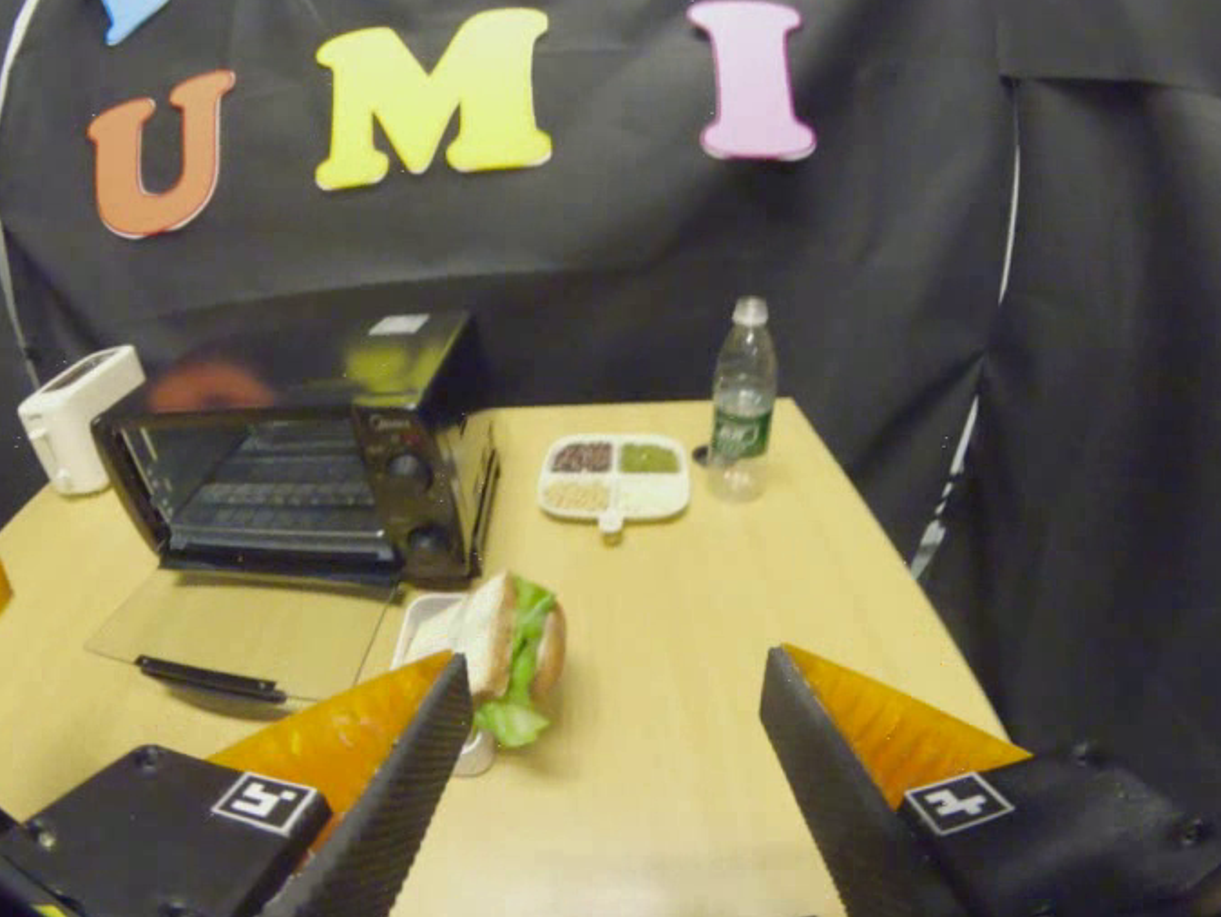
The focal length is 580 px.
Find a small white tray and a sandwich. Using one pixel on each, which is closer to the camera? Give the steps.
Small white tray: at (644, 495), depth ~ 58.3 cm
Sandwich: at (499, 626), depth ~ 31.1 cm
Comparison: 31.1 < 58.3
Closer: sandwich
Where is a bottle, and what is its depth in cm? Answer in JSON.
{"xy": [749, 354], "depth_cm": 51.6}
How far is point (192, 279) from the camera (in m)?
0.746
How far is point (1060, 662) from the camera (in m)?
0.559
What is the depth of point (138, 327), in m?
0.768
